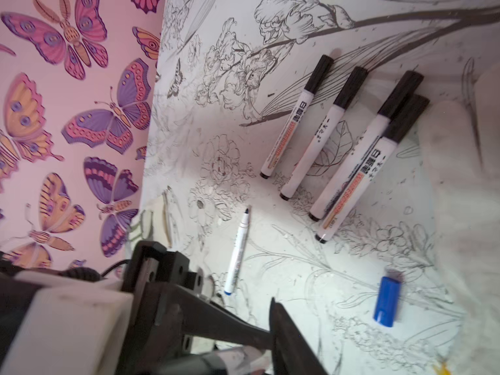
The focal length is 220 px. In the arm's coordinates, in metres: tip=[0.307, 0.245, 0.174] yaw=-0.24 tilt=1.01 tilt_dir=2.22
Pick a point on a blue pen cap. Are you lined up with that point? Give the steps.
Blue pen cap: pixel (388, 301)
Where the gripper would land if lowered straight down: (369, 267)
Gap right in the image ≈ 0.016 m
Gap up in the image ≈ -0.021 m
Image right, in the arm's axes = (cos(yaw), sin(yaw)) = (cos(-0.24), sin(-0.24)) = (0.971, -0.238)
Image up, in the arm's axes = (-sin(yaw), cos(yaw)) = (0.238, 0.971)
Move = gap right × image right + gap up × image up = 0.016 × (0.971, -0.238) + (-0.021) × (0.238, 0.971) = (0.011, -0.024) m
Goal = tip + move = (0.307, 0.245) + (0.011, -0.024) = (0.318, 0.221) m
Distance to move = √(0.011² + (-0.024)²) = 0.026 m
Lined up (within 0.02 m)? 0.026 ≥ 0.02, so no
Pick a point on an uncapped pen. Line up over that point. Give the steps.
Uncapped pen: pixel (237, 252)
Where the gripper would land if lowered straight down: (369, 267)
Gap right in the image ≈ -0.163 m
Gap up in the image ≈ -0.006 m (as if seen from straight overhead; perspective puts the point's pixel above the landing spot)
Image right, in the arm's axes = (cos(yaw), sin(yaw)) = (cos(-0.24), sin(-0.24)) = (0.971, -0.238)
Image up, in the arm's axes = (-sin(yaw), cos(yaw)) = (0.238, 0.971)
Move = gap right × image right + gap up × image up = -0.163 × (0.971, -0.238) + (-0.006) × (0.238, 0.971) = (-0.160, 0.033) m
Goal = tip + move = (0.307, 0.245) + (-0.160, 0.033) = (0.147, 0.278) m
Distance to move = √((-0.160)² + 0.033²) = 0.163 m
Lined up before moving (within 0.02 m)? 0.163 ≥ 0.02, so no
